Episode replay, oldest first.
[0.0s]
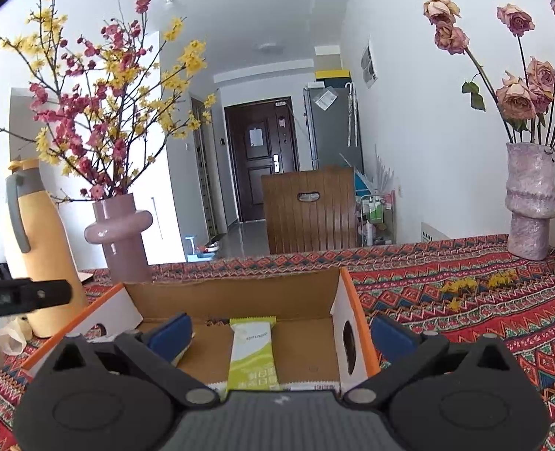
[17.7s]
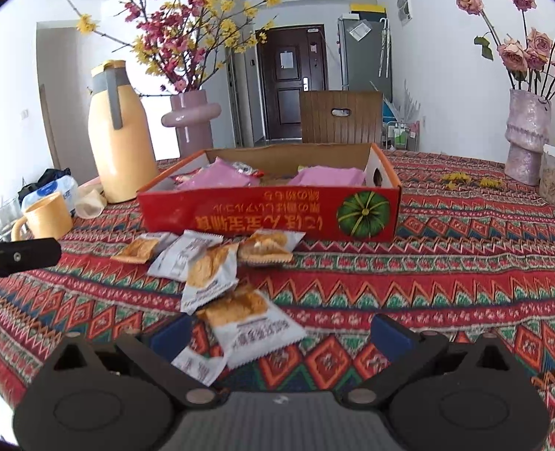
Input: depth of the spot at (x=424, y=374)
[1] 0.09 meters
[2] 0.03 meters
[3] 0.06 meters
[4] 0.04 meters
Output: 3
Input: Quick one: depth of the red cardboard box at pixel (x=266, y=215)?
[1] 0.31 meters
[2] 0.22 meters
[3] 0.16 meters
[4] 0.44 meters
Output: 1
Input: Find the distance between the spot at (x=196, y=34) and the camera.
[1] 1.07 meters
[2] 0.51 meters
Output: 2
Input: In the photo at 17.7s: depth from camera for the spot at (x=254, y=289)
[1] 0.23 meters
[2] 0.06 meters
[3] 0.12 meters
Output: 1
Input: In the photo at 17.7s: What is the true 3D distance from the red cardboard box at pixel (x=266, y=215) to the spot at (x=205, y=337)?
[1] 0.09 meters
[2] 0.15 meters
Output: 2
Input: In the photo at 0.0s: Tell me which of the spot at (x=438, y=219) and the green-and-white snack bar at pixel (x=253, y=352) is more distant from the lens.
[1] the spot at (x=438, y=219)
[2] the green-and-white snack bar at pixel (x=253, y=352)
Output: 1
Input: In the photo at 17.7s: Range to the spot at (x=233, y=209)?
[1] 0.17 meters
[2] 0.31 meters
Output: 2
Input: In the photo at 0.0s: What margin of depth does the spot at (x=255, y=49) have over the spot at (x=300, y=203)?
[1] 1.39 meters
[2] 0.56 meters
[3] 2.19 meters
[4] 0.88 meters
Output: 3
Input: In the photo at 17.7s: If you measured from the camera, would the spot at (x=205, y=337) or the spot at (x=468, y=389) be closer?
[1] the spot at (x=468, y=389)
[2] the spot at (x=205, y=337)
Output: 1
